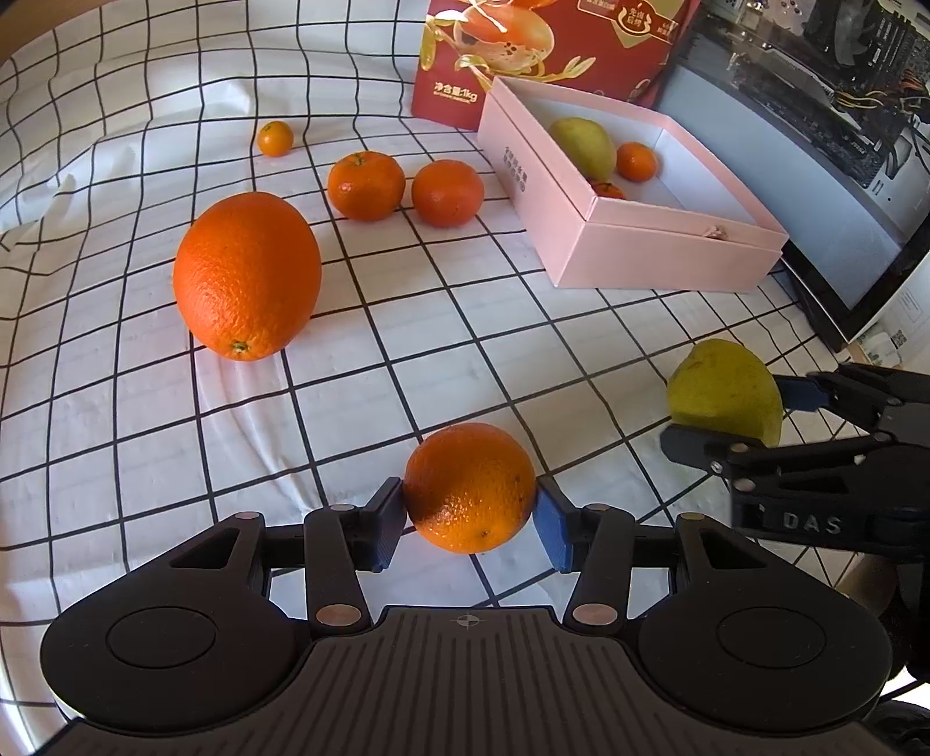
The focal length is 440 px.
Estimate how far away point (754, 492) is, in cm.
11.9
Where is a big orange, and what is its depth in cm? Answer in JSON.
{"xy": [247, 266], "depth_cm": 14.8}
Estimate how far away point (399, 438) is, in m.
0.19
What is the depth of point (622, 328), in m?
0.25
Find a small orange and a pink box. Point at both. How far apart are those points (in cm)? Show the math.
Small orange: pixel (469, 481), depth ≈ 12.7 cm
Pink box: pixel (696, 229), depth ≈ 23.3 cm
Gap in the image plane ≈ 19.1 cm
Depth gap = 23.3 - 12.7 = 10.6 cm
Total distance = sqrt(gap in the image plane^2 + depth gap^2) = sqrt(19.1^2 + 10.6^2) = 21.8 cm
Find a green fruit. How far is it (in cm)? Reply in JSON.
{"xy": [721, 387], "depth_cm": 17.5}
